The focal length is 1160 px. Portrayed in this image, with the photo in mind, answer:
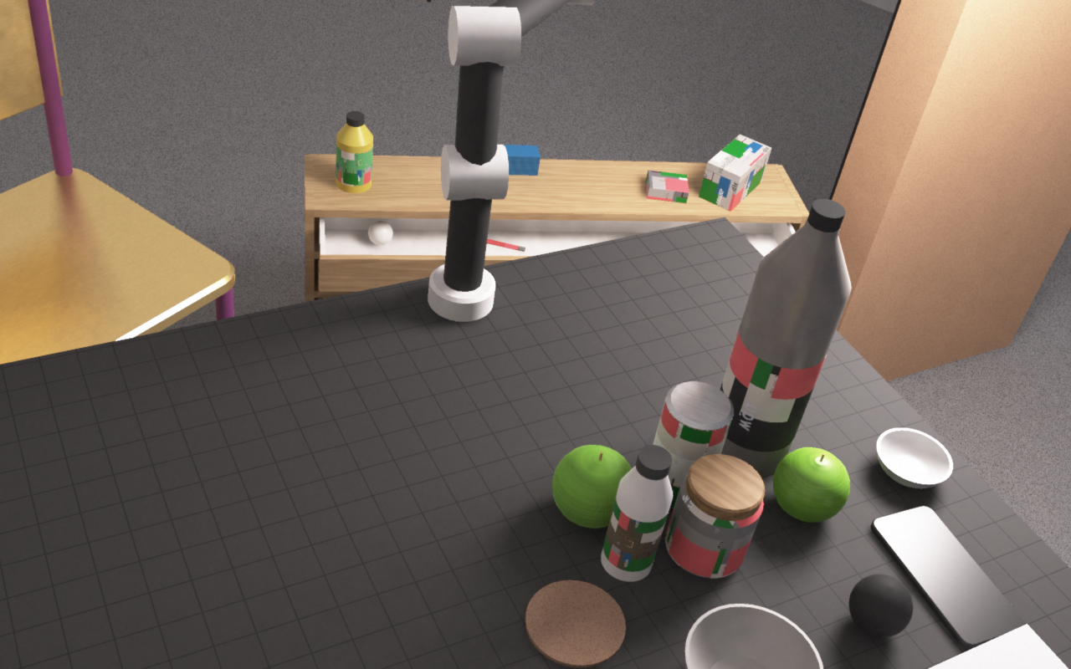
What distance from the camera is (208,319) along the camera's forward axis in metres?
2.398

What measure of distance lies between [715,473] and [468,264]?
0.393 metres

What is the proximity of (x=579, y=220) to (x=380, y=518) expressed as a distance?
1.047 m

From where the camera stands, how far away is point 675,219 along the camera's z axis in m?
2.089

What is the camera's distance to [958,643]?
107.8 cm

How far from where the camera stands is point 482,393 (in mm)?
1255

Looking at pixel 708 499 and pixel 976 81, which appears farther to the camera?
pixel 976 81

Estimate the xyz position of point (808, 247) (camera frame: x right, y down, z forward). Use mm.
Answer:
(247, -78, 1049)

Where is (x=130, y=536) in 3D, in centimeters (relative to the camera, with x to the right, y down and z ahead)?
(-36.8, 18.4, 105.6)

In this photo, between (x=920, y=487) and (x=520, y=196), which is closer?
(x=920, y=487)

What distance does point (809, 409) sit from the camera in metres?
1.301

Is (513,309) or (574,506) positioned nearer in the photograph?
(574,506)

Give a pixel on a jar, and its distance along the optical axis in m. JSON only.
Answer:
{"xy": [714, 516], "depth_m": 1.045}

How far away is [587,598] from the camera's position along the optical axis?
106.2 centimetres

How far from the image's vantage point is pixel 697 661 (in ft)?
3.317

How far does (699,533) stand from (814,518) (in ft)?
0.483

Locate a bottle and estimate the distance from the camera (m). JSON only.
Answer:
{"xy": [638, 516], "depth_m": 1.028}

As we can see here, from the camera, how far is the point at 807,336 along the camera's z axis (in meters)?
1.082

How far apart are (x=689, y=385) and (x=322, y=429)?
0.375 metres
